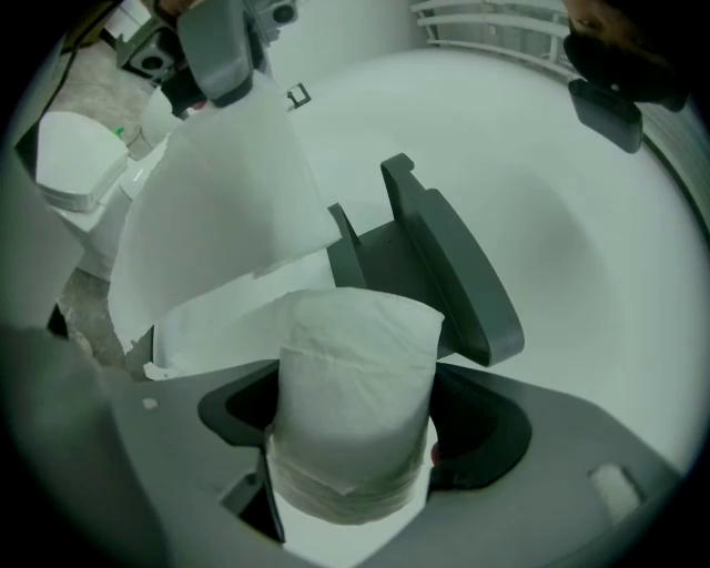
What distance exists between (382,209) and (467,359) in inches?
8.31

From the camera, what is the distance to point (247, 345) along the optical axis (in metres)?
0.240

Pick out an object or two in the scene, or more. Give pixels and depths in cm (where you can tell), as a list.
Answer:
- dark grey holder [445,260]
- loose sheet [216,210]
- white toilet paper roll [352,366]: 5.8 cm

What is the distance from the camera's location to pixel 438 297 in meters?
0.159

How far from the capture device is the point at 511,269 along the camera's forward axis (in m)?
0.145

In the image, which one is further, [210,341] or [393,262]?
[210,341]

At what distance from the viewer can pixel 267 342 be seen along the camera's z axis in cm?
23.2

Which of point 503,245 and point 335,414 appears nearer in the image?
point 335,414

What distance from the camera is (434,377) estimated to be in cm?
6.6

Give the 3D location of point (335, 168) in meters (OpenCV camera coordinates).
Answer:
(-0.042, -0.219, 0.282)

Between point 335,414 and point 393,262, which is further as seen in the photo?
point 393,262

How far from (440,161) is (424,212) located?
20.4 centimetres

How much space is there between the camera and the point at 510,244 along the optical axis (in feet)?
0.497

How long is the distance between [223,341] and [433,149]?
507mm

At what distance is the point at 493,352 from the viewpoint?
6.7cm

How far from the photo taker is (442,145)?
22.2 cm

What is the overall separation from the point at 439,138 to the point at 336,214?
27.6 centimetres

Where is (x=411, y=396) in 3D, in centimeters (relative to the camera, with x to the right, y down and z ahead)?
(2.2, 4.6, 5.8)
